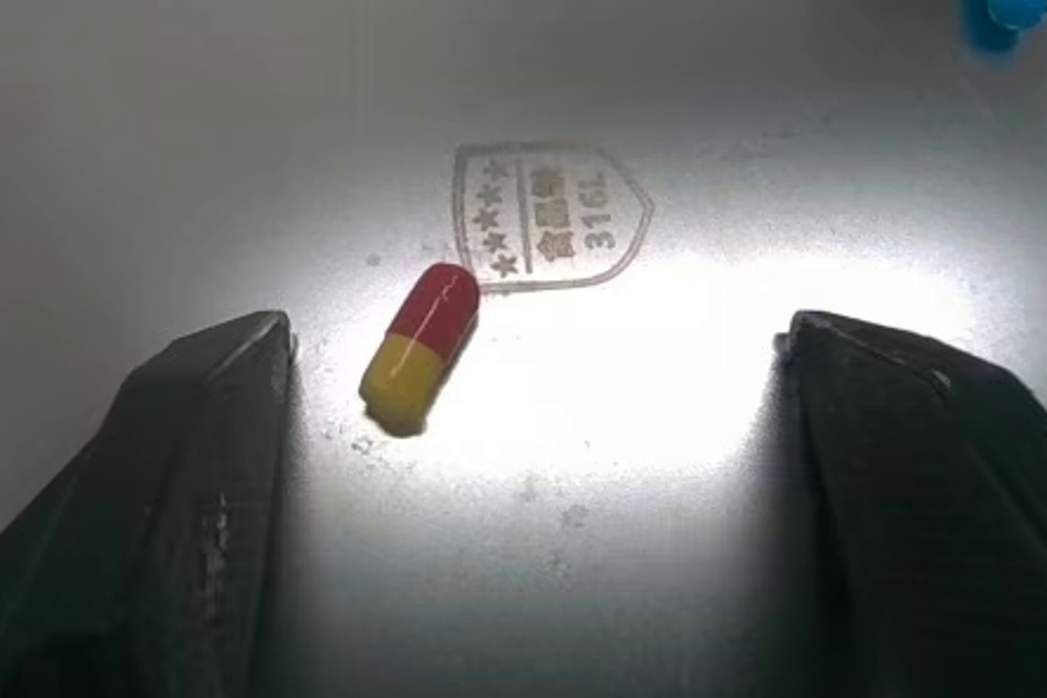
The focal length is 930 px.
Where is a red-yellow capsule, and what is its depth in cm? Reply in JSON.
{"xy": [420, 343], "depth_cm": 10.2}
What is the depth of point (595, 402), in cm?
10.5
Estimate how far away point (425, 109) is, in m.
0.122
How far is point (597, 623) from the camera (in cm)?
9.6
